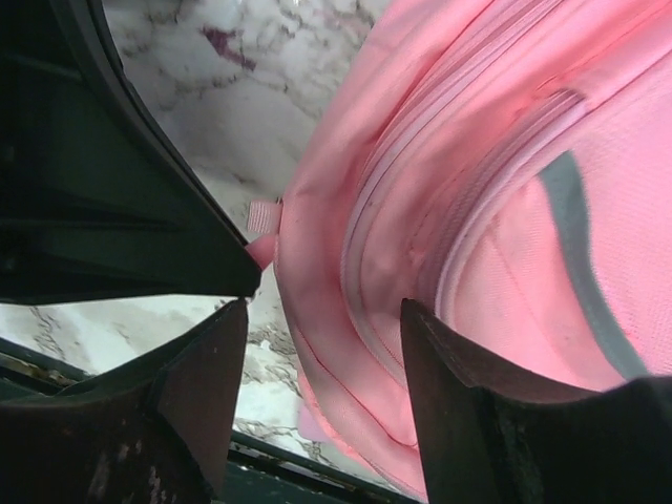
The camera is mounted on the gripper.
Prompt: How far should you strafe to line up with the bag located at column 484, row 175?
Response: Right: 2 inches.

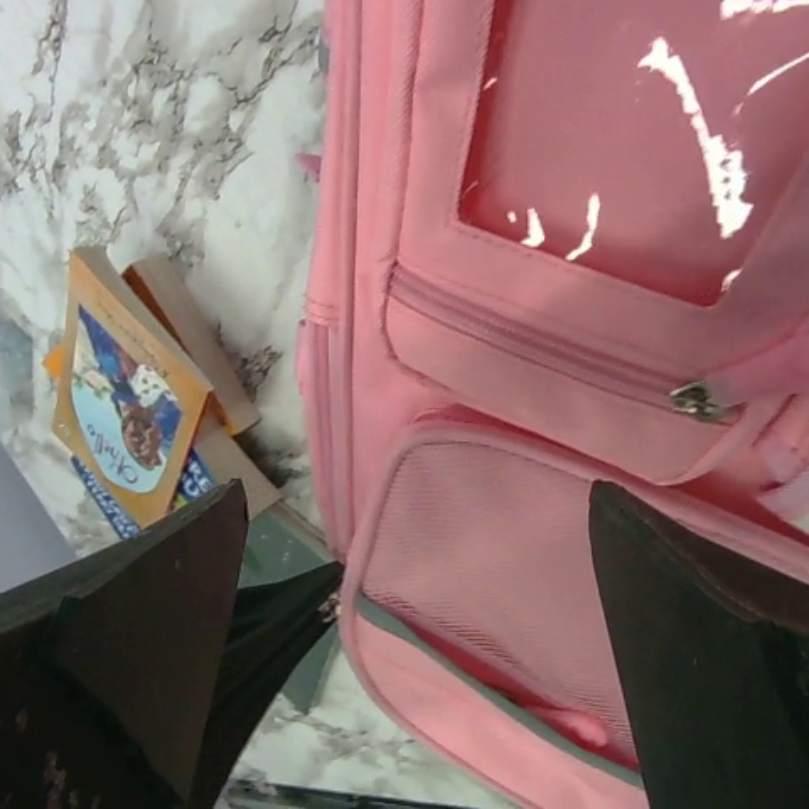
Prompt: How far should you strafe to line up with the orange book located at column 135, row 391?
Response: Left: 8 inches.

